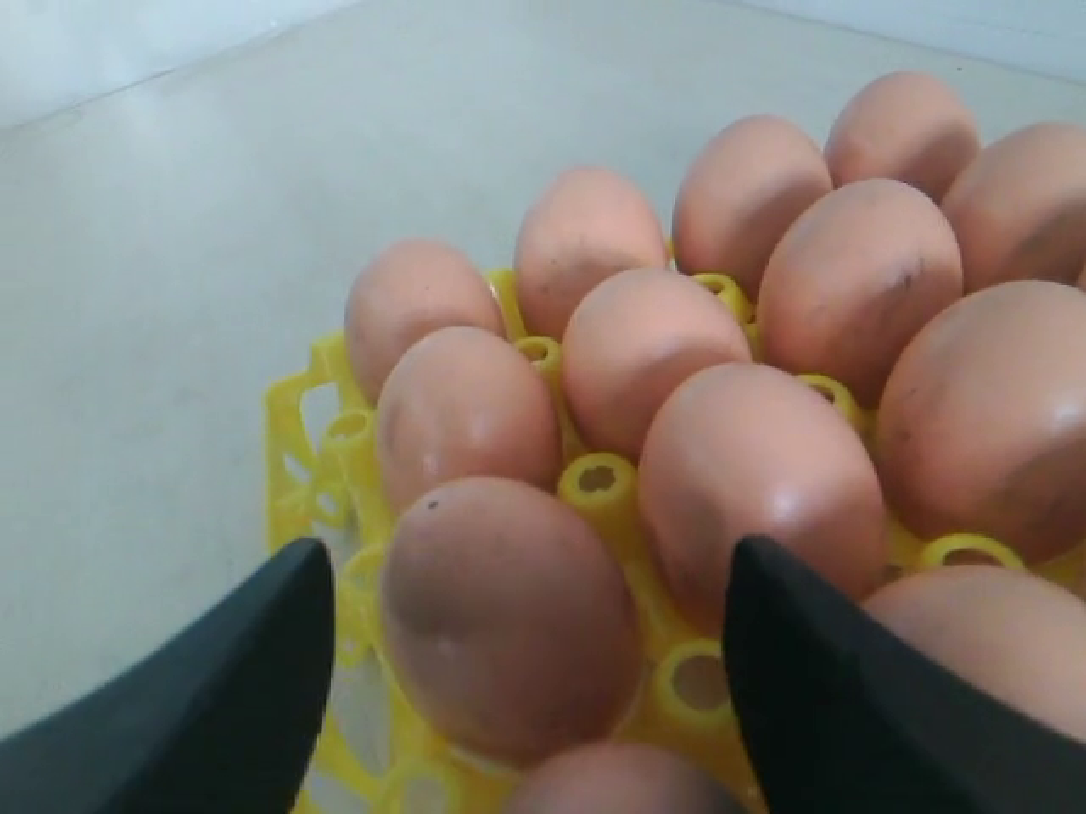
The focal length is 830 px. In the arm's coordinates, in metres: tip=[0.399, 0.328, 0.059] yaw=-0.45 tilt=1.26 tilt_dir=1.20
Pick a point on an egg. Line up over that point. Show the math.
Egg: at (509, 618)
Spot straight below the gripper: (544, 619)
Error right in the picture: about -0.005 m
Error up in the picture: about 0.000 m
Picture right, in the arm's axes = (cos(yaw), sin(yaw)) = (cos(-0.45), sin(-0.45)) = (0.900, -0.435)
Picture up, in the arm's axes = (-sin(yaw), cos(yaw)) = (0.435, 0.900)
Move = error right * picture right + error up * picture up = -0.005 * (0.900, -0.435) + 0.000 * (0.435, 0.900) = (-0.005, 0.002) m
Goal = tip + move = (0.399, 0.328) + (-0.005, 0.002) = (0.394, 0.330) m
Distance to move = sqrt((-0.005)^2 + 0.002^2) = 0.005 m
Lined up before moving (within 0.02 m)? 0.005 < 0.02, so yes
